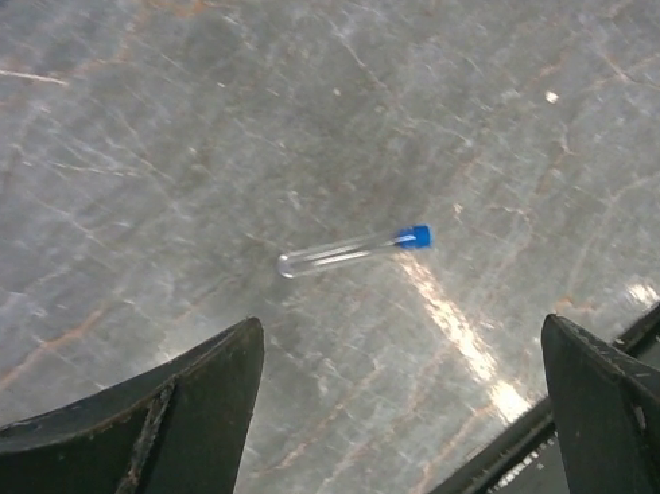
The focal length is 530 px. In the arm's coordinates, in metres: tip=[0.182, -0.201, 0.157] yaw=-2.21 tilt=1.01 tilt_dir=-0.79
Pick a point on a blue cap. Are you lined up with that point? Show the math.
Blue cap: pixel (416, 237)
Spot straight below the gripper: (341, 327)
Offset right in the image ≈ 0.040 m
Offset up in the image ≈ 0.050 m
Image right, in the arm's axes = (cos(yaw), sin(yaw)) = (cos(-2.21), sin(-2.21)) = (-0.597, -0.803)
Image up, in the arm's axes = (-sin(yaw), cos(yaw)) = (0.803, -0.597)
Move = offset right × image right + offset up × image up = 0.040 × (-0.597, -0.803) + 0.050 × (0.803, -0.597) = (0.016, -0.062) m
Target = tip + move = (0.182, -0.201) + (0.016, -0.062) = (0.198, -0.263) m
Distance to move = √(0.016² + (-0.062)²) = 0.064 m
Lined up (within 0.02 m)? 0.064 ≥ 0.02, so no
